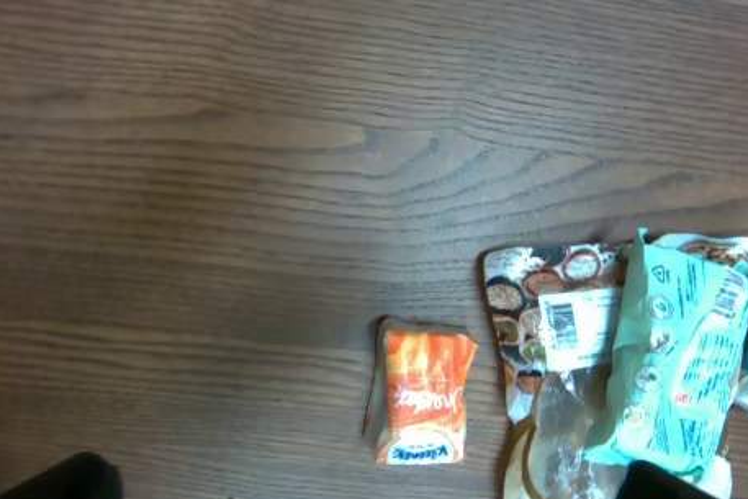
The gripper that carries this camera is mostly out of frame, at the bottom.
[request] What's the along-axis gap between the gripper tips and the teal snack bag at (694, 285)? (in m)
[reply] roughly 0.168 m
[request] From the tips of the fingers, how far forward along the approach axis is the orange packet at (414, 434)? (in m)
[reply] roughly 0.146 m
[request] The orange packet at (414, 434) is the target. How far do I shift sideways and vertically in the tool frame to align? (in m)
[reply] right: 0.027 m, down: 0.114 m
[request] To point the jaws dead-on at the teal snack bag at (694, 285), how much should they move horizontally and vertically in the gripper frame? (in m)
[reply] right: 0.165 m, down: 0.039 m
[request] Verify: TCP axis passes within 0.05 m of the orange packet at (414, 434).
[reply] no
